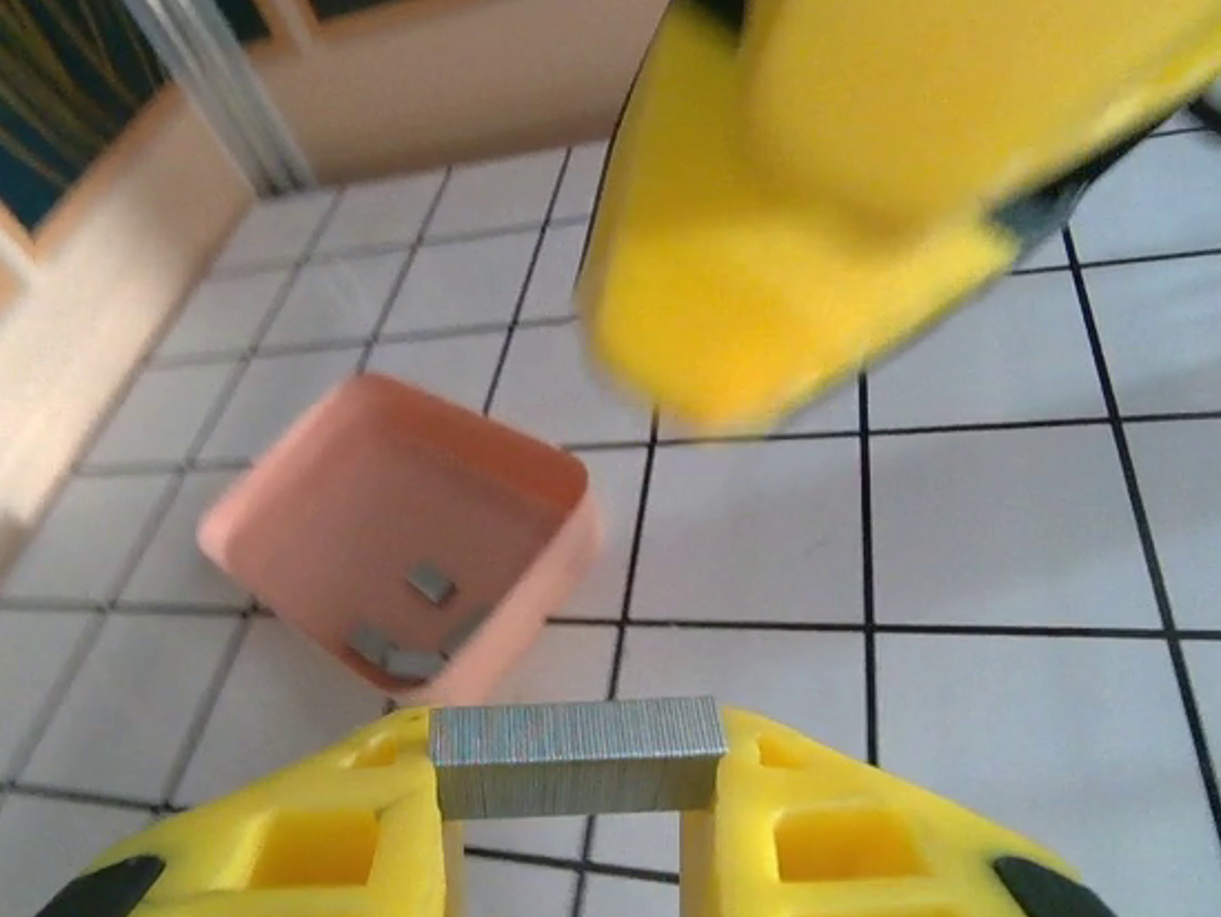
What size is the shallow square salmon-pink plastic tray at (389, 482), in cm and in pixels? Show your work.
True span ~ 13.4 cm
Opposite edges: (320, 642), (489, 422)
Span in pixels = sqrt((489 - 320)**2 + (642 - 422)**2) = 277 px
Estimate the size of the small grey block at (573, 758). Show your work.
True span ~ 2.7 cm
Opposite edges: (434, 764), (725, 753)
Span in pixels = sqrt((725 - 434)**2 + (764 - 753)**2) = 291 px
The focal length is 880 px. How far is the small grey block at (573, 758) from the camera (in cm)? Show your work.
Distance = focal length * true span / span in pixels = 880 * 2.7 / 291 = 8.2 cm
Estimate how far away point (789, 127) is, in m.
0.062
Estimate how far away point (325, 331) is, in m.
0.597
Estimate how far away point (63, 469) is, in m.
0.587
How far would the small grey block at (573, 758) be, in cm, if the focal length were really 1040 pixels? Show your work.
Distance = focal length * true span / span in pixels = 1040 * 2.7 / 291 = 9.6 cm
